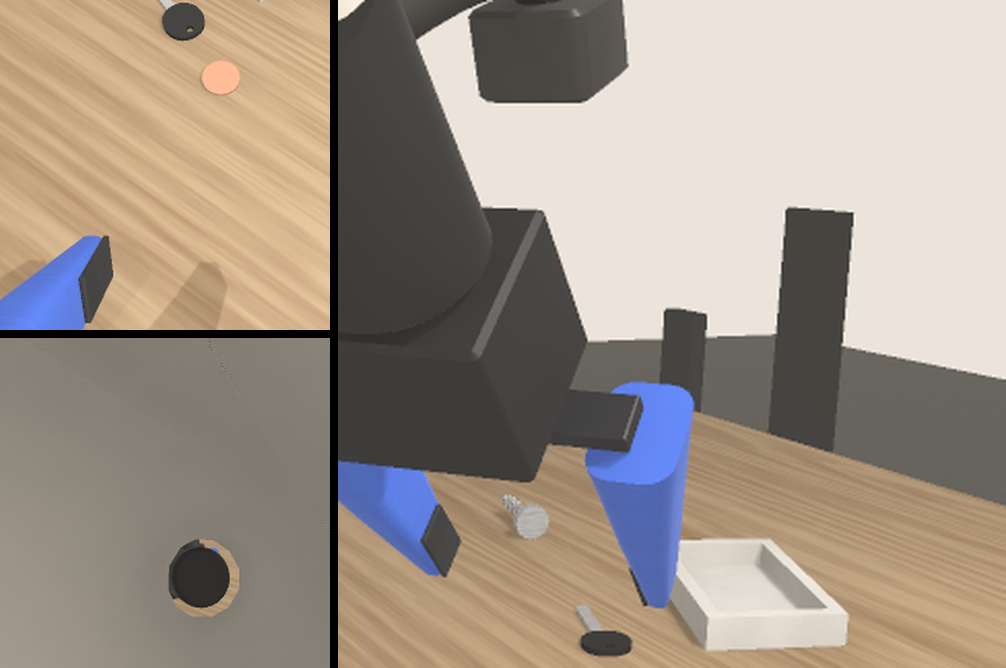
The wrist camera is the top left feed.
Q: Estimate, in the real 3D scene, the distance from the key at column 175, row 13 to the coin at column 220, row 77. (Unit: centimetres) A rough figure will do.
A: 5 centimetres
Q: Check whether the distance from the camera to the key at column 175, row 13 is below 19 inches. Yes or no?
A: Yes
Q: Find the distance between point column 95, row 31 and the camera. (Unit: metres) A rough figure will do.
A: 0.28 metres
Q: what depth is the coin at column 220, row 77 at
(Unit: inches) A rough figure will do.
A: 10 inches
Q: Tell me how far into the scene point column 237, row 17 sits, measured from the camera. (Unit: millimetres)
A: 268 millimetres
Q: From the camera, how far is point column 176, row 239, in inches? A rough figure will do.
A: 9 inches
